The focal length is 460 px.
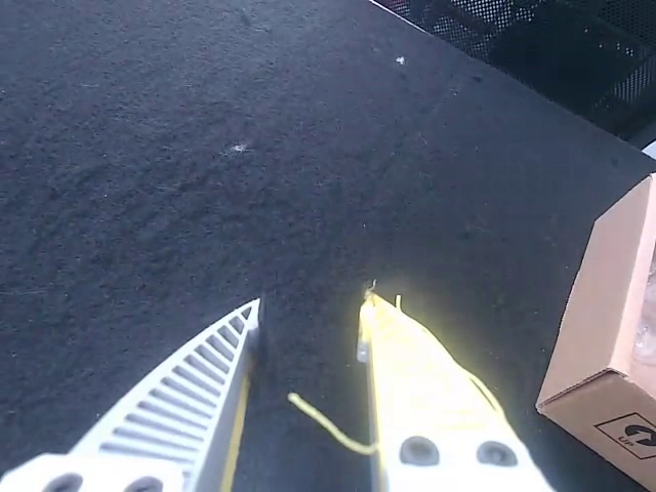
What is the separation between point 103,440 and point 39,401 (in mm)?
110

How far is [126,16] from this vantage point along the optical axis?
31.1cm

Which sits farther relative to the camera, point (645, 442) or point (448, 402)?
point (645, 442)

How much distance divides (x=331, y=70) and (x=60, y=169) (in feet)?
0.631

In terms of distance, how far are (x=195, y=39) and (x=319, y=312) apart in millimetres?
211

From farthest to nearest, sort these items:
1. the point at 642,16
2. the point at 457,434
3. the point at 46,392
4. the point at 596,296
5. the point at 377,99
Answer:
the point at 642,16 > the point at 377,99 > the point at 596,296 > the point at 46,392 > the point at 457,434

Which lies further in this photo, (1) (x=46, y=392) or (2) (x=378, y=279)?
(2) (x=378, y=279)

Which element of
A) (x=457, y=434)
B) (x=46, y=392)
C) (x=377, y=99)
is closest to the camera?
(x=457, y=434)

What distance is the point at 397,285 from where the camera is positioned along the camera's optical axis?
0.240 meters

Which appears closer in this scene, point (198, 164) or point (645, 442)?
point (645, 442)

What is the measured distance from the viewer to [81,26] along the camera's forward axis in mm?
295

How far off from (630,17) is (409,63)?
0.952 feet

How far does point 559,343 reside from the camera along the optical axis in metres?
0.239

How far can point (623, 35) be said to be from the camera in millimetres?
494

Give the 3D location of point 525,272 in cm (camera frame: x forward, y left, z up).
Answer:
(26.9, -12.0, -1.8)

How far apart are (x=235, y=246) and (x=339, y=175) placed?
0.083 m

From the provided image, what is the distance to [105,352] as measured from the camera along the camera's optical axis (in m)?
0.185

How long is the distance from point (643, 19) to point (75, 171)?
0.550 meters

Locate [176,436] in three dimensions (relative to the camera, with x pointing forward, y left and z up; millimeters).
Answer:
(84, 25, -35)

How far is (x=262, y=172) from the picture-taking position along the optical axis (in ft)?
0.857

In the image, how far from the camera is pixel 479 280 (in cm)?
25.7

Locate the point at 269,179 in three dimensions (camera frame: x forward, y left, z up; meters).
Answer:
(0.259, 0.027, 0.034)

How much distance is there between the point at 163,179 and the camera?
0.788ft
